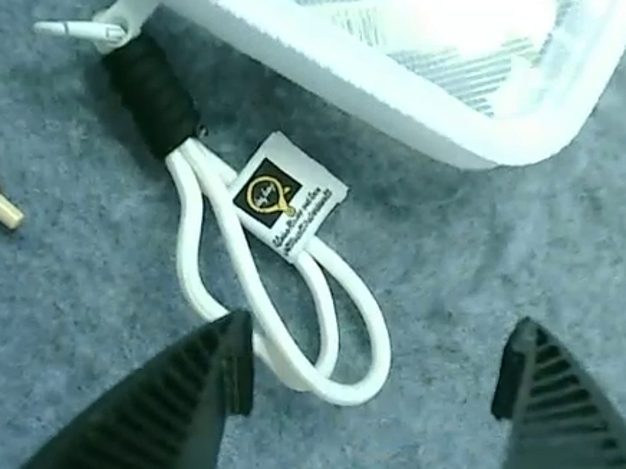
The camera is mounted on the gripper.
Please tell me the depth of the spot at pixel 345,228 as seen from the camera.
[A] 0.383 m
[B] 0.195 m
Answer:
B
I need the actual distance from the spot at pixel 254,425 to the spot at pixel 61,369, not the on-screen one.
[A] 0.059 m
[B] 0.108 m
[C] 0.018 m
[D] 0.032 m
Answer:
A
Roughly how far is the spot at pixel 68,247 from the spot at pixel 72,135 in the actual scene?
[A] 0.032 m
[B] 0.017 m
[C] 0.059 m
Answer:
A
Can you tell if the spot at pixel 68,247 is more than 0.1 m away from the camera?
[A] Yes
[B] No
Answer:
A
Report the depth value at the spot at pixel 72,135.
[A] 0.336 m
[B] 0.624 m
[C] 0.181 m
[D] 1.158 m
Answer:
C
